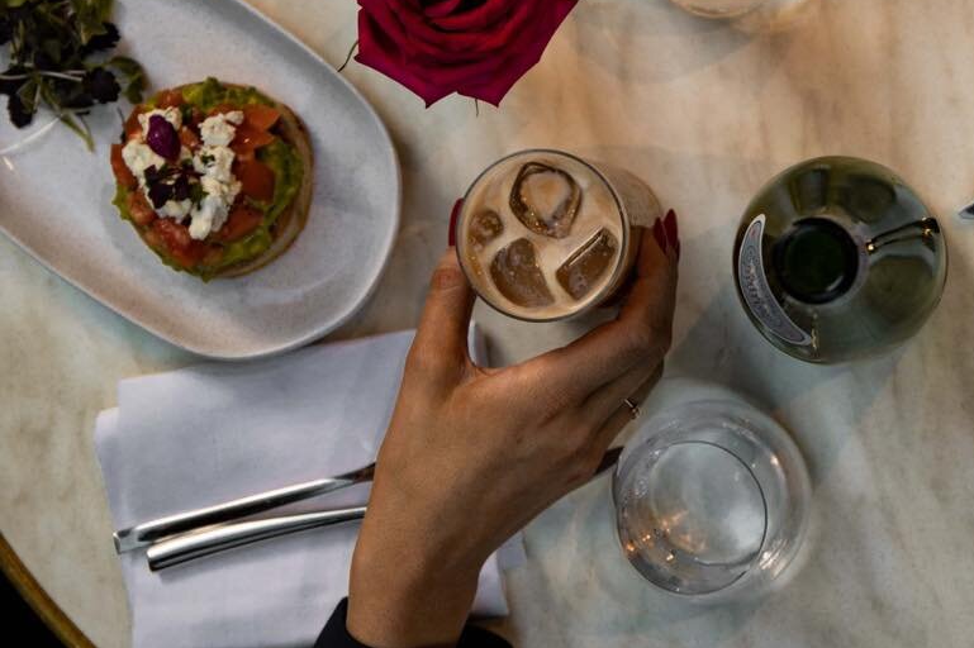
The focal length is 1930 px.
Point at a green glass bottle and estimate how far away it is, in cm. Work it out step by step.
Location: (837, 261)
Edge pixels: (733, 253), (944, 268)
Apparent size = √((944 - 733)² + (268 - 253)²) = 212 px
True size ≈ 8.5 cm
Distance from the camera = focal length · true size / apparent size = 1930 · 8.5 / 212 = 77.4 cm
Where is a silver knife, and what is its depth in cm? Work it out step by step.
Location: (265, 529)
Edge pixels: (147, 556), (618, 457)
Apparent size = √((618 - 147)² + (556 - 457)²) = 481 px
True size ≈ 21.4 cm
Distance from the camera = focal length · true size / apparent size = 1930 · 21.4 / 481 = 85.9 cm
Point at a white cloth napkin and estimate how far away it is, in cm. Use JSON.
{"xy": [247, 458], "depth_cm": 86.9}
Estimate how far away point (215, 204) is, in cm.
82.6
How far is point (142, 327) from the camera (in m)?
0.858
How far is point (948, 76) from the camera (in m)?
0.853
